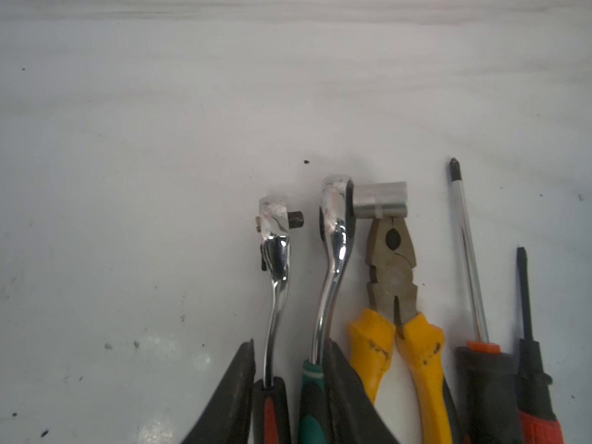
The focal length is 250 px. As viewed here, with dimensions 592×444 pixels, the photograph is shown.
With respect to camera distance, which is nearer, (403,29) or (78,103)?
(78,103)

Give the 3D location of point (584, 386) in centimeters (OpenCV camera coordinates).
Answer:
(16.4, 8.8, 14.8)

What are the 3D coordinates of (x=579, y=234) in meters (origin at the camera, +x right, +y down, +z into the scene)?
(0.184, 0.007, 0.166)

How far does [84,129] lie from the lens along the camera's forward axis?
0.141 m

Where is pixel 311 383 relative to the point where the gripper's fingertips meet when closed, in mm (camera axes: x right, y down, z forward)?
(10, 20, 20)

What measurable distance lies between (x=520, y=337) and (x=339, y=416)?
0.136 m

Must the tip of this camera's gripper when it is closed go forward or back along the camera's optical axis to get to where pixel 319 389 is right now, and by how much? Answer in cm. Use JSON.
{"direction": "forward", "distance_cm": 1.9}

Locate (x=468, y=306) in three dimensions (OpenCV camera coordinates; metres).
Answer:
(0.100, 0.046, 0.148)

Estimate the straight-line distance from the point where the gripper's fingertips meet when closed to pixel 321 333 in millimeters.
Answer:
33

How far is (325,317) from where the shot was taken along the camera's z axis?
12.6cm

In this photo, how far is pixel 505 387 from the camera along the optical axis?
0.394ft

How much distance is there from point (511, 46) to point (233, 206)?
23.7cm

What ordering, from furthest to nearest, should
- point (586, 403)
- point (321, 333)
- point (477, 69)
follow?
point (477, 69) → point (586, 403) → point (321, 333)

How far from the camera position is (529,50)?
19.2 cm

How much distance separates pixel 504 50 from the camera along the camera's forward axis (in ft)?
0.620

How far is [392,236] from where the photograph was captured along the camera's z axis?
13.3 centimetres

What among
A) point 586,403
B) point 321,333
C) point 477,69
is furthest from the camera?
point 477,69

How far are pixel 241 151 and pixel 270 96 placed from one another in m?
0.041

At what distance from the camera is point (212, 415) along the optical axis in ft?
0.205

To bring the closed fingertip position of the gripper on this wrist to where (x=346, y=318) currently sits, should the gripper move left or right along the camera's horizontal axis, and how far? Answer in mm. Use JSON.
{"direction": "right", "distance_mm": 30}

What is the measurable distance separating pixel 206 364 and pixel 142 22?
0.200 meters

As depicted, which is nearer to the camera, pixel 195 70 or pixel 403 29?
pixel 195 70

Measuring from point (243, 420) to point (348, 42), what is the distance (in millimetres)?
207

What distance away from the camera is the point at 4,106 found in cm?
13.8

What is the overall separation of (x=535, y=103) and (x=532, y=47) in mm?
48

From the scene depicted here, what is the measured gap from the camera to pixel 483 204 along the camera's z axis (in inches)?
6.37

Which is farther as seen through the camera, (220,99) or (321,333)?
(220,99)
